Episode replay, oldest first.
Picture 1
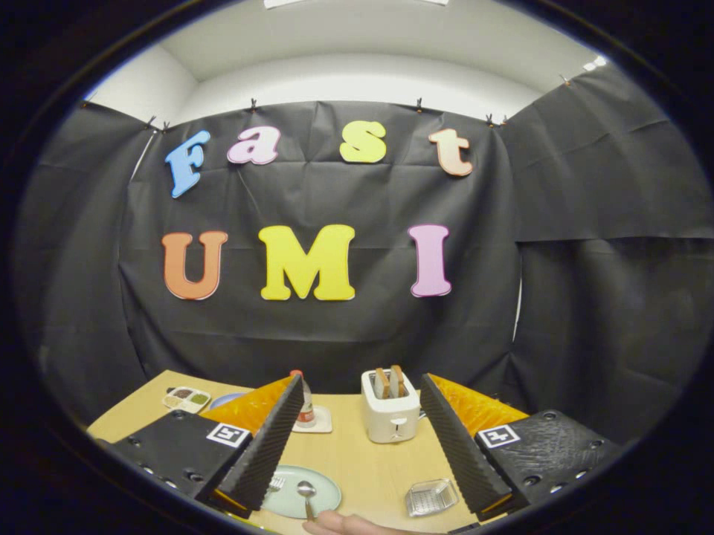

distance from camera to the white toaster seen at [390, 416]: 42 centimeters
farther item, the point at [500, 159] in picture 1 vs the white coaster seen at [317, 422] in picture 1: the point at [500, 159] in picture 1
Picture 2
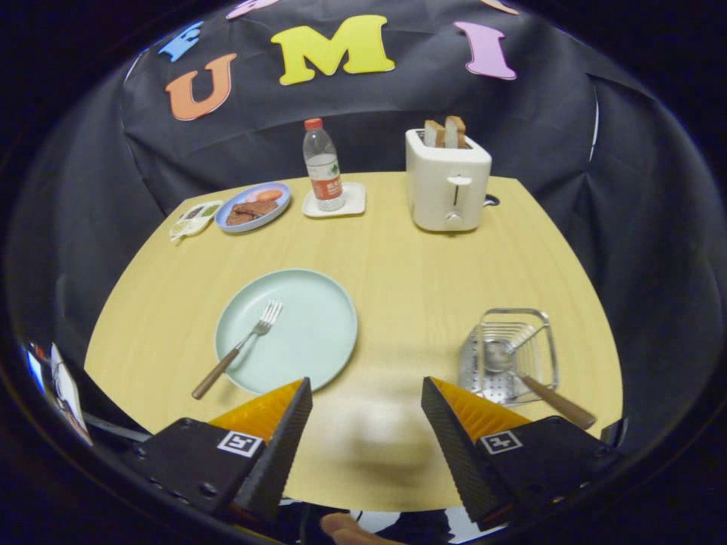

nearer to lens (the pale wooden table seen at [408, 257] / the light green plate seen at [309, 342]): the light green plate
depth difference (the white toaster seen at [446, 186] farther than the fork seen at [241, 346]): 6 centimeters
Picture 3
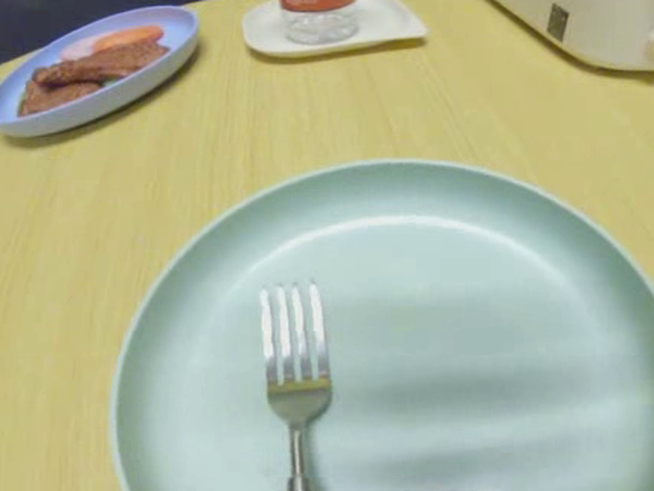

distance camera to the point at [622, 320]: 17 centimeters
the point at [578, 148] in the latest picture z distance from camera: 26 centimeters
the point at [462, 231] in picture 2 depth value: 42 centimeters
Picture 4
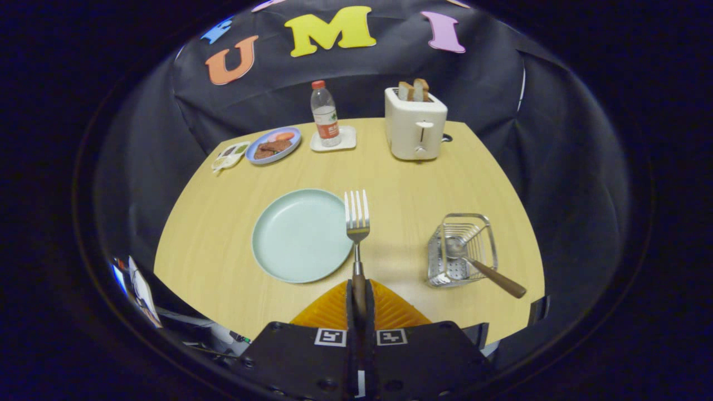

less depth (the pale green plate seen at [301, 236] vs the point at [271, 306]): the point at [271, 306]
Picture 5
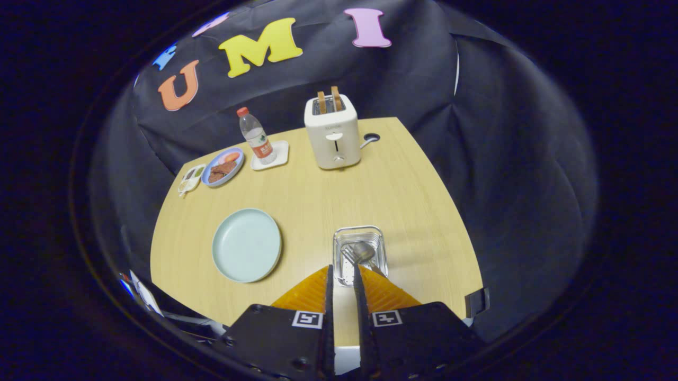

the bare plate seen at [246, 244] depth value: 34 centimeters
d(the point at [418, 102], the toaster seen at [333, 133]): 58 centimeters
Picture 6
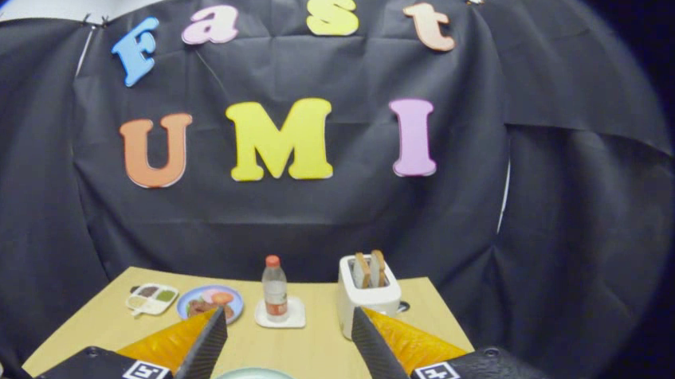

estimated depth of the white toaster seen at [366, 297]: 49 centimeters
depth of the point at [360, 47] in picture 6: 81 centimeters
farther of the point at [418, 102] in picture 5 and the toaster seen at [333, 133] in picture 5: the point at [418, 102] in picture 5
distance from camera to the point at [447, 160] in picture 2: 30 centimeters
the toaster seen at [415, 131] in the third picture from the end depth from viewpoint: 34 centimeters
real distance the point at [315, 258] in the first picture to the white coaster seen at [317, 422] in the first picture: 63 centimeters
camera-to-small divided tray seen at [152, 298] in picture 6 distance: 55 centimeters
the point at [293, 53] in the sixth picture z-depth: 79 centimeters
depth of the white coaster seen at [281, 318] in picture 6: 58 centimeters
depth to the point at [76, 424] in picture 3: 17 centimeters
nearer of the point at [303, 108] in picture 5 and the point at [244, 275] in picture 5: the point at [244, 275] in picture 5
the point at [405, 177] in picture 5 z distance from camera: 42 centimeters
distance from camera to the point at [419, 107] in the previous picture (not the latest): 66 centimeters
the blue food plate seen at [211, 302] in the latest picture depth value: 60 centimeters
